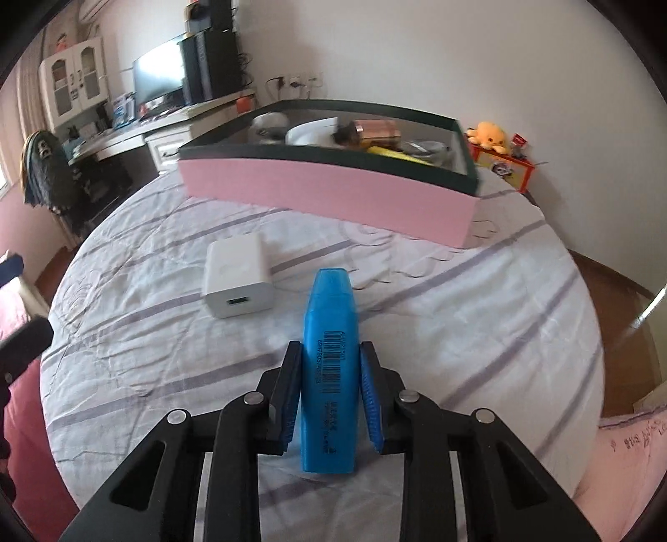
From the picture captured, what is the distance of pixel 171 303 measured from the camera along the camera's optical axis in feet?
0.48

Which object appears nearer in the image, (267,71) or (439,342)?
(439,342)

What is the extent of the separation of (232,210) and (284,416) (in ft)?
0.64

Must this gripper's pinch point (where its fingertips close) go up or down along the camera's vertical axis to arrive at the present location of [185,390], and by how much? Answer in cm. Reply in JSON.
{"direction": "down", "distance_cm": 1.8}

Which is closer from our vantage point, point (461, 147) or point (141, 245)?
point (141, 245)

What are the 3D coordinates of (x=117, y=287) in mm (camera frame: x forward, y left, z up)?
(157, 172, -1)

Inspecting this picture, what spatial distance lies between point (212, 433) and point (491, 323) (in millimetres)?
152

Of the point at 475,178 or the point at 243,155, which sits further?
the point at 243,155

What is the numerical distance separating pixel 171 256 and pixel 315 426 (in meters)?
0.17

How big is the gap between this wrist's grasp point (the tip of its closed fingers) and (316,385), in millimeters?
33

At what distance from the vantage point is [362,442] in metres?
0.10

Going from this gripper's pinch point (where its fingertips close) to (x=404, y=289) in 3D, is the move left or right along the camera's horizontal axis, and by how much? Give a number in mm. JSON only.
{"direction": "right", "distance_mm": 45}

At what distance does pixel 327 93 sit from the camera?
1012 millimetres

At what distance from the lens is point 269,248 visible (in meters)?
0.18

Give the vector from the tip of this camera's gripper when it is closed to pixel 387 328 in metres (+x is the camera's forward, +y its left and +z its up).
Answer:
(0.006, -0.031, 0.014)

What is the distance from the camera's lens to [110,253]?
185mm

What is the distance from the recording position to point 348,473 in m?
0.09

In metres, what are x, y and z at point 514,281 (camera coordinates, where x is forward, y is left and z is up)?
(0.153, -0.136, 0.003)

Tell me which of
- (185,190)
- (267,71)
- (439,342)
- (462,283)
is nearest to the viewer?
(439,342)

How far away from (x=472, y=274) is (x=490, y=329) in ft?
0.15

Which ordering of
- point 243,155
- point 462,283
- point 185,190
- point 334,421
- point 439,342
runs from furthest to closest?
point 185,190 → point 243,155 → point 462,283 → point 439,342 → point 334,421

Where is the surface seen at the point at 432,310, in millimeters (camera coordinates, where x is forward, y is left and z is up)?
(141, -60, -14)

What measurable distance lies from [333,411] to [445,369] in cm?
6.3

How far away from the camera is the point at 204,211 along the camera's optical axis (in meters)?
0.22

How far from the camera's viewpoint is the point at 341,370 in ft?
0.33

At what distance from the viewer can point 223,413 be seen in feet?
0.22

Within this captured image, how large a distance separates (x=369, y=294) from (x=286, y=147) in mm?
125
